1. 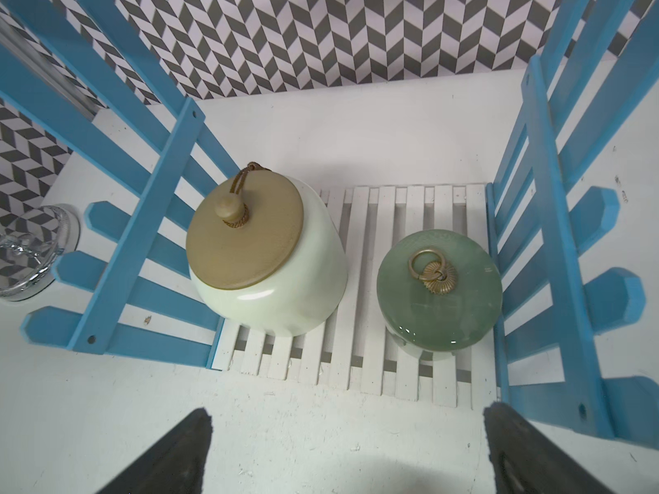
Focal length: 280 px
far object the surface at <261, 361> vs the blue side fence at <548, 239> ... the surface at <261, 361>
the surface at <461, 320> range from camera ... 177 mm
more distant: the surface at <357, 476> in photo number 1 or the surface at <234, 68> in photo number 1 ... the surface at <234, 68> in photo number 1
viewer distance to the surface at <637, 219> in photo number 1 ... 286 mm
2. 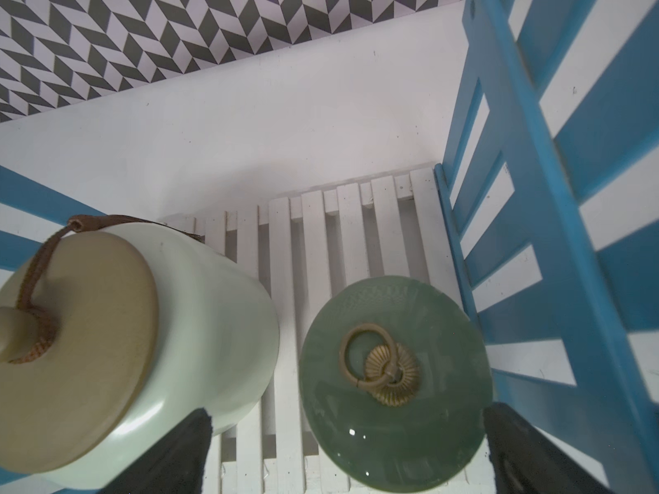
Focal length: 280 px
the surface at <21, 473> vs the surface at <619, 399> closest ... the surface at <619, 399>
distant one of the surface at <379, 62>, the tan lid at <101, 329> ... the surface at <379, 62>
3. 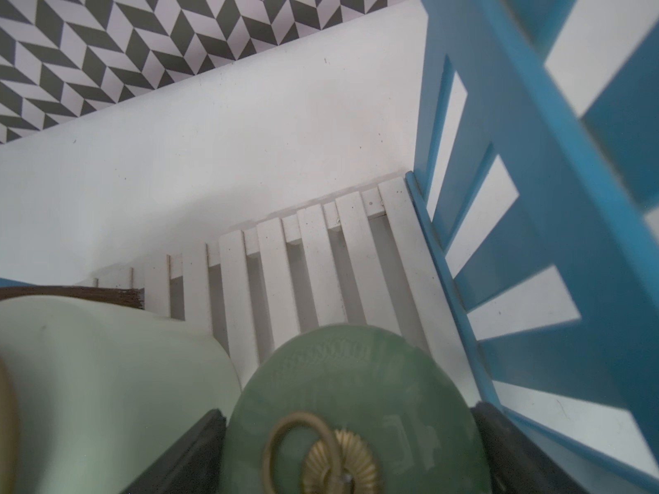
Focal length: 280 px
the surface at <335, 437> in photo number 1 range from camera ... 250 mm
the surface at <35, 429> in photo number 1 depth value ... 309 mm
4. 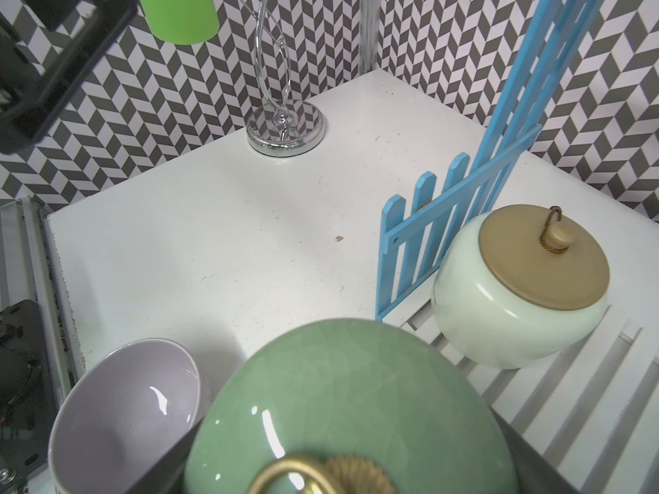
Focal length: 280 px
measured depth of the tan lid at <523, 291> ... 217 mm
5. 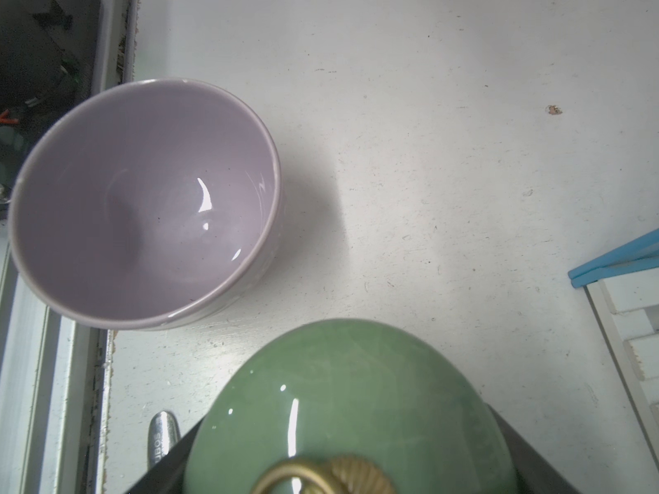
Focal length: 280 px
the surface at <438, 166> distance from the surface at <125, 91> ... 196 mm
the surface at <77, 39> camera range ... 226 mm
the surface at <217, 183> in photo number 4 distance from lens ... 460 mm
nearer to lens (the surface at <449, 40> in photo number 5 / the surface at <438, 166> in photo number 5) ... the surface at <438, 166> in photo number 5
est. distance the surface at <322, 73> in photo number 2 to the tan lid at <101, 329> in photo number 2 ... 310 mm
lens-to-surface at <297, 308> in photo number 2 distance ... 231 mm
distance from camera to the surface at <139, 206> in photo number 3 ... 263 mm
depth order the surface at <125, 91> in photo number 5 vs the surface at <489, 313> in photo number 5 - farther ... the surface at <489, 313> in photo number 5
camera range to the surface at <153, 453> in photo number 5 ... 147 mm
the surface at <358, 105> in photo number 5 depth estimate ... 225 mm
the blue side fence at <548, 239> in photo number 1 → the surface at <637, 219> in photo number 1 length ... 228 mm
